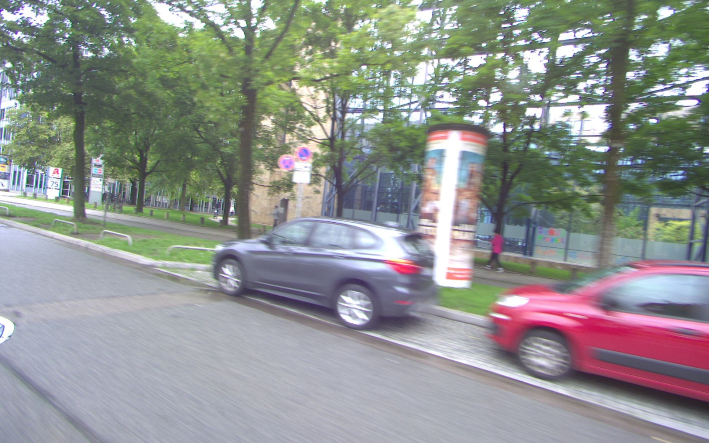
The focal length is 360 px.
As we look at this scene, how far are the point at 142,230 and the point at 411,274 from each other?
45.8ft

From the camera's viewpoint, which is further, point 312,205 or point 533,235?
point 312,205

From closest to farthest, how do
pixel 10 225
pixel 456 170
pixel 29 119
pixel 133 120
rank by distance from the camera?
1. pixel 456 170
2. pixel 10 225
3. pixel 133 120
4. pixel 29 119

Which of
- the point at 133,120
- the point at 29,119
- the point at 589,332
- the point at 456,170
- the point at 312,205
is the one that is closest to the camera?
the point at 589,332

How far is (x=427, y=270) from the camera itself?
18.7 ft

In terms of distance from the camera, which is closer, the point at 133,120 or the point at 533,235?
the point at 133,120

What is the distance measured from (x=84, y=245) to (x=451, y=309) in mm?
10124

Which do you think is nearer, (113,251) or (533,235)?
(113,251)

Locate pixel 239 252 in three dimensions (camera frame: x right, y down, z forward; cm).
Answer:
(-212, 37, 662)

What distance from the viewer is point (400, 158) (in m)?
16.2

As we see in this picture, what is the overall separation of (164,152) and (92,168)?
18733mm

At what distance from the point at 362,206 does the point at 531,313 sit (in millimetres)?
28072

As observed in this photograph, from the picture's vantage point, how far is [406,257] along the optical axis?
5.20 m

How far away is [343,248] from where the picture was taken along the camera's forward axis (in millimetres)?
6541

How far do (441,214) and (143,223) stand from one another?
1662cm

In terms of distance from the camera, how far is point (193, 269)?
28.5ft

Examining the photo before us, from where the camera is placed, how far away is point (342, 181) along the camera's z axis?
79.3 ft

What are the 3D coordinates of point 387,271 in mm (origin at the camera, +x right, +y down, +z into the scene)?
(460, 557, 5246)

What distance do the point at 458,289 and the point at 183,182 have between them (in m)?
33.1

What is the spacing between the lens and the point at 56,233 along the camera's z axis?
11.9 m

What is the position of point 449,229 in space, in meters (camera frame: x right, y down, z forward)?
(2.19, -0.05, 8.57)

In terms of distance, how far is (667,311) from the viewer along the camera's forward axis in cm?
466

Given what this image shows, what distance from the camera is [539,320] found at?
4.35m
